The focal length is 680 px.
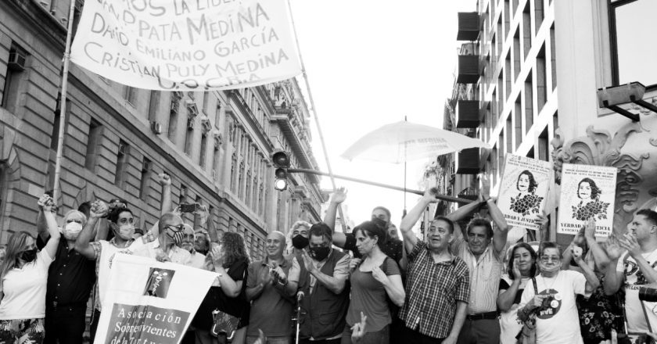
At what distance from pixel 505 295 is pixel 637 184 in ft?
22.4

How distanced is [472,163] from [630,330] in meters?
34.9

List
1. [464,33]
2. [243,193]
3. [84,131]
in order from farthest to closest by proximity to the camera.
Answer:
[243,193]
[464,33]
[84,131]

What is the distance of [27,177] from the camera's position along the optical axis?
65.3ft

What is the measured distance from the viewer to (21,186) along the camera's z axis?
1958 cm

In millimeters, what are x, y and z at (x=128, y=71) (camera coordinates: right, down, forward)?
(-2450, -1232, 8328)

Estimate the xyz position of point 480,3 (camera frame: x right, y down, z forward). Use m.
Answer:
(9.64, -10.69, 43.06)

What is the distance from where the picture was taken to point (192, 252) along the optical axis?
805cm

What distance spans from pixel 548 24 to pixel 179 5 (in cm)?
1855

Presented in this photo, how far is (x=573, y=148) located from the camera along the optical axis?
1316cm

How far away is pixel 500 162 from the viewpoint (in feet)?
109

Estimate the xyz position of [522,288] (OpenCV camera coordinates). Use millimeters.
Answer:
(2015, 1204, 7043)

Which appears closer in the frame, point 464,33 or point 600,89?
point 600,89

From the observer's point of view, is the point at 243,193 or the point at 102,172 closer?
the point at 102,172

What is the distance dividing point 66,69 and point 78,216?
67.9 inches

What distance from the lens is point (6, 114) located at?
19109mm

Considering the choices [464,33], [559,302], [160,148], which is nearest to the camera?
[559,302]

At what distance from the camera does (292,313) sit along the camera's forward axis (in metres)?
7.44

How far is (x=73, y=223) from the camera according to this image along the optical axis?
749 cm

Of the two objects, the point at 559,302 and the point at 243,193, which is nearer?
the point at 559,302

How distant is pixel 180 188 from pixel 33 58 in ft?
53.7

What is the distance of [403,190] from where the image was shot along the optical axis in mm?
13125

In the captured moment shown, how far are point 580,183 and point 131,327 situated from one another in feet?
19.4
